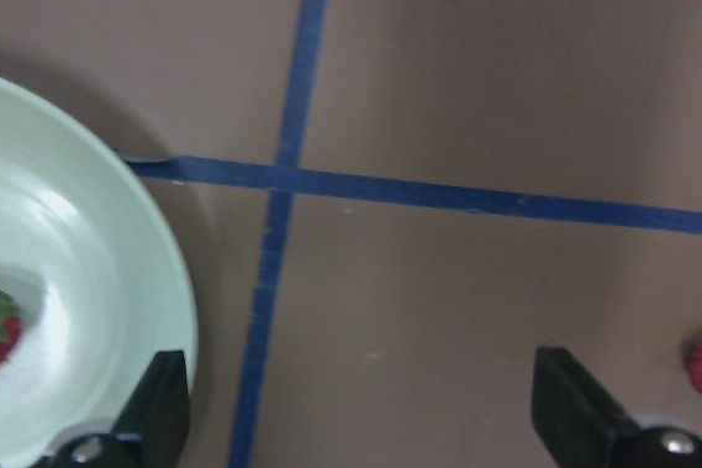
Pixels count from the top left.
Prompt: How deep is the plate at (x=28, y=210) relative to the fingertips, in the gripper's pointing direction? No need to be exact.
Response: For the fingertips to be even with the plate at (x=28, y=210), the arm must advance 2 inches.

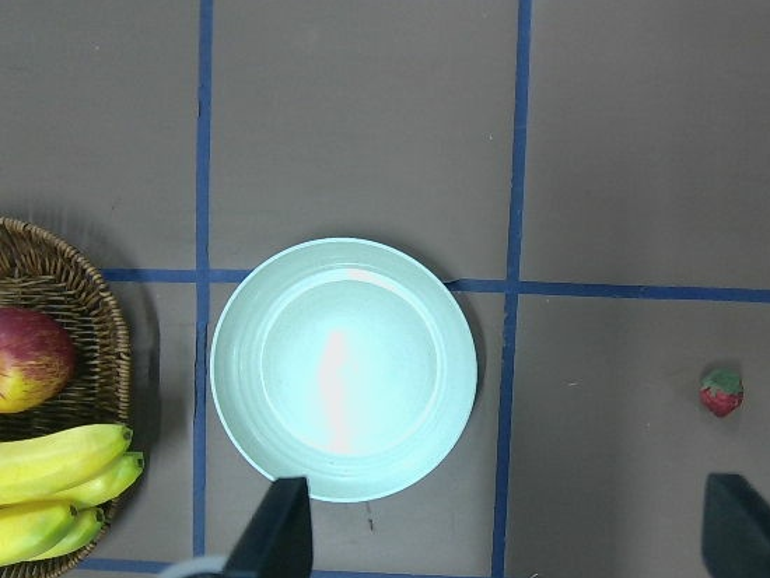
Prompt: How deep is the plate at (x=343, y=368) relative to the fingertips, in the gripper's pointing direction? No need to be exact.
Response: For the fingertips to be even with the plate at (x=343, y=368), the arm must advance 13 inches.

